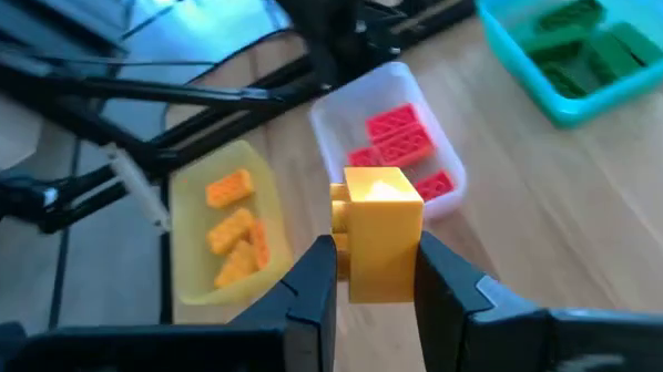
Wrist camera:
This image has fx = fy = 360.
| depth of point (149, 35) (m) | 2.365 |
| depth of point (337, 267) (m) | 0.095 |
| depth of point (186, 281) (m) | 0.425 |
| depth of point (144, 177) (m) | 0.575 |
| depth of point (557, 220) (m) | 0.350 |
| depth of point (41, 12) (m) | 2.206 |
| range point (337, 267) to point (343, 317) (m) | 0.325 |
